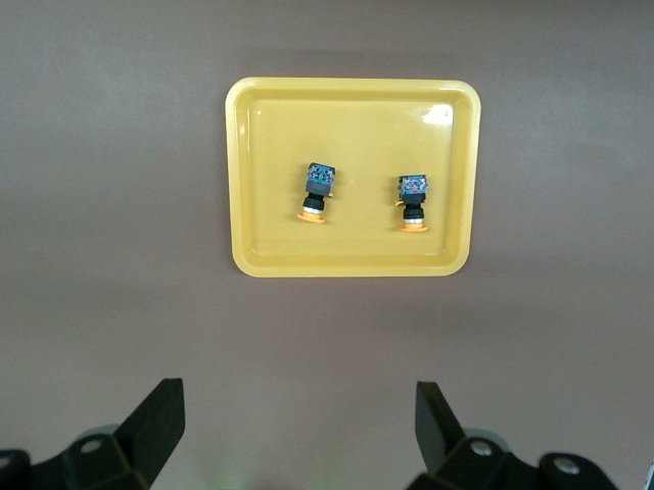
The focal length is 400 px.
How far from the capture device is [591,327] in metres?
0.623

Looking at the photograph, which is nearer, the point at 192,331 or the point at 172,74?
the point at 172,74

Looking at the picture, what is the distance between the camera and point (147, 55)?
0.511 m

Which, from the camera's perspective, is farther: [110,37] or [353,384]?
[353,384]

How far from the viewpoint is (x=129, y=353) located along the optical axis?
60.1 centimetres

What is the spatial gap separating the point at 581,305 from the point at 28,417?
2.911ft

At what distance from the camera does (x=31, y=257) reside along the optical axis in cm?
56.2

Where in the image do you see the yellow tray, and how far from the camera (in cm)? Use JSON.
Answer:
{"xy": [359, 123], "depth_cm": 54.3}

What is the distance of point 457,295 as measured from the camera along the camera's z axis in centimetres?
60.2

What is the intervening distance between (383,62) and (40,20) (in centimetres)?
44.1

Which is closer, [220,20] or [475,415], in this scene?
[220,20]

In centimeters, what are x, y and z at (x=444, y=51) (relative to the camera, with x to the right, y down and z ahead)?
(15.3, -26.1, 52.5)

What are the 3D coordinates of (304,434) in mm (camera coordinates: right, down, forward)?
(-42, 308, 644)

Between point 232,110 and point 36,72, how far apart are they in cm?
26.2

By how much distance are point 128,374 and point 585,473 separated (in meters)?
0.652

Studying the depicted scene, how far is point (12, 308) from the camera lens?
0.577 metres

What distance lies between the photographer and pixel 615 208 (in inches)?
22.94

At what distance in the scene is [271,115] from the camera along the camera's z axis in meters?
0.535
